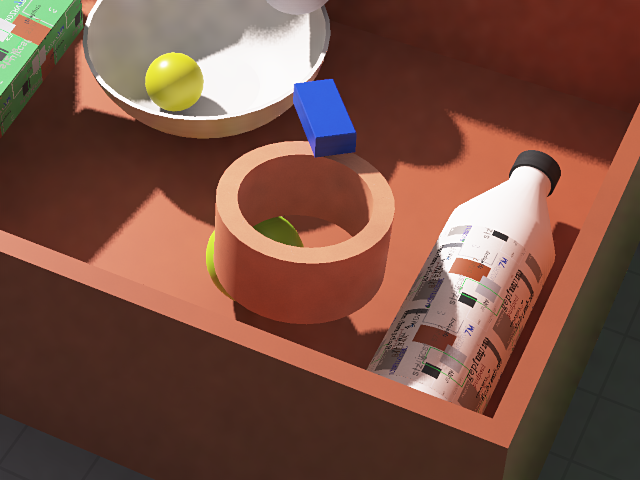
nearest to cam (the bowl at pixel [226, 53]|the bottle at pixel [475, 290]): The bottle.
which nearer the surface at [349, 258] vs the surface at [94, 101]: The surface at [349, 258].
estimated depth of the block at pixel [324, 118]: 82.3 centimeters.
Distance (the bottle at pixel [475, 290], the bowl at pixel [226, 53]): 31.3 centimeters.
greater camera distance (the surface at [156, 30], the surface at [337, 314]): The surface at [156, 30].
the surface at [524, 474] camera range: 72.9 centimeters.
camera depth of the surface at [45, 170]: 95.8 centimeters.
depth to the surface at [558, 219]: 92.6 centimeters.
